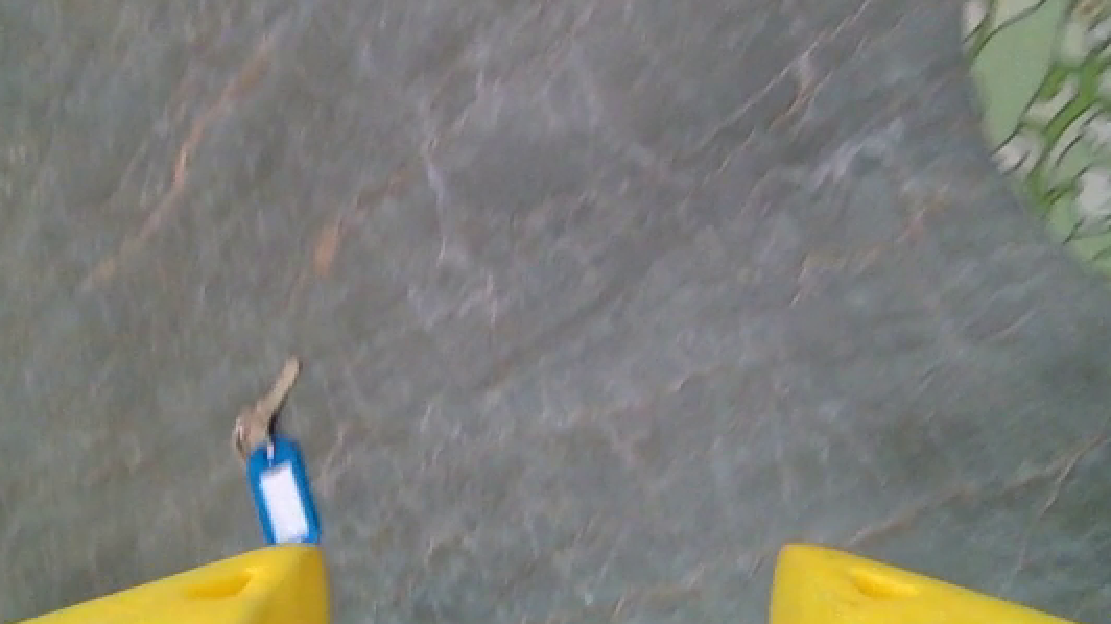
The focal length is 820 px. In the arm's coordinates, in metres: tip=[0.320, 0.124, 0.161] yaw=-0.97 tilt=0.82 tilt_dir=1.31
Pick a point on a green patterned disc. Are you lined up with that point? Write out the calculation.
Green patterned disc: at (1103, 97)
Where the gripper would land if it went straight down: (868, 471)
Gap right in the image ≈ 0.058 m
Gap up in the image ≈ 0.088 m
Image right, in the arm's axes = (cos(yaw), sin(yaw)) = (cos(-0.97), sin(-0.97)) = (0.565, -0.825)
Image up, in the arm's axes = (-sin(yaw), cos(yaw)) = (0.825, 0.565)
Move = gap right × image right + gap up × image up = 0.058 × (0.565, -0.825) + 0.088 × (0.825, 0.565) = (0.105, 0.002) m
Target = tip + move = (0.320, 0.124) + (0.105, 0.002) = (0.425, 0.126) m
Distance to move = √(0.105² + 0.002²) = 0.105 m
Lined up (within 0.02 m)? 0.105 ≥ 0.02, so no
